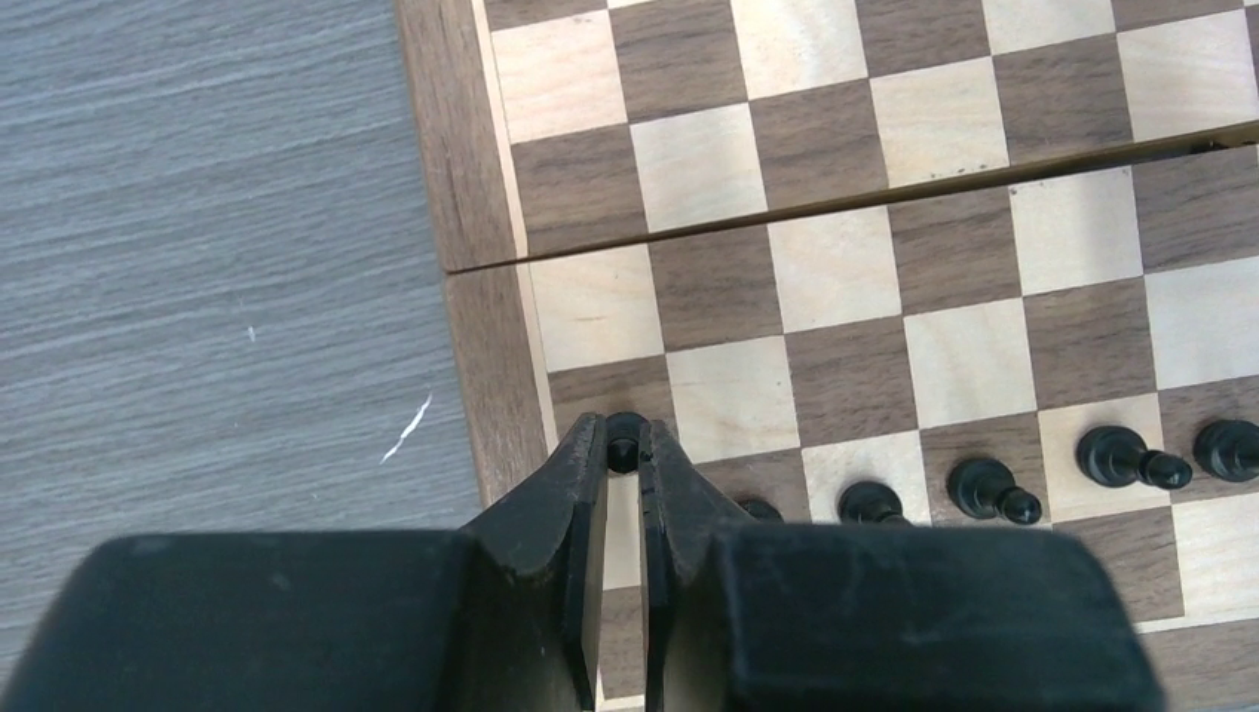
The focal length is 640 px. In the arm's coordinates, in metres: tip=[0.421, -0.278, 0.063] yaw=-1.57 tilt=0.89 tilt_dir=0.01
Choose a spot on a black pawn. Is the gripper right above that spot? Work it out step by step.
Black pawn: at (1117, 460)
Spot straight below the gripper: (620, 430)
Offset right in the picture ≈ 0.121 m
Offset up in the picture ≈ -0.007 m
Picture right, in the arm's axes = (cos(yaw), sin(yaw)) = (cos(-1.57), sin(-1.57)) = (0.001, -1.000)
Picture up, in the arm's axes = (-sin(yaw), cos(yaw)) = (1.000, 0.001)
Move = offset right * picture right + offset up * picture up = 0.121 * (0.001, -1.000) + (-0.007) * (1.000, 0.001) = (-0.007, -0.121) m
Target = tip + move = (0.421, -0.278) + (-0.007, -0.121) = (0.414, -0.399) m
Distance to move = sqrt((-0.007)^2 + (-0.121)^2) = 0.121 m
Lined up (within 0.02 m)? 0.121 >= 0.02, so no
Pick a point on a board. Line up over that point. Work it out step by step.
Board: at (658, 117)
Spot straight below the gripper: (620, 430)
Offset right in the picture ≈ 0.009 m
Offset up in the picture ≈ 0.079 m
Picture right, in the arm's axes = (cos(yaw), sin(yaw)) = (cos(-1.57), sin(-1.57)) = (0.001, -1.000)
Picture up, in the arm's axes = (-sin(yaw), cos(yaw)) = (1.000, 0.001)
Move = offset right * picture right + offset up * picture up = 0.009 * (0.001, -1.000) + 0.079 * (1.000, 0.001) = (0.079, -0.009) m
Target = tip + move = (0.421, -0.278) + (0.079, -0.009) = (0.500, -0.287) m
Distance to move = sqrt(0.079^2 + (-0.009)^2) = 0.080 m
Already lined up (within 0.02 m)? 0.080 >= 0.02, so no
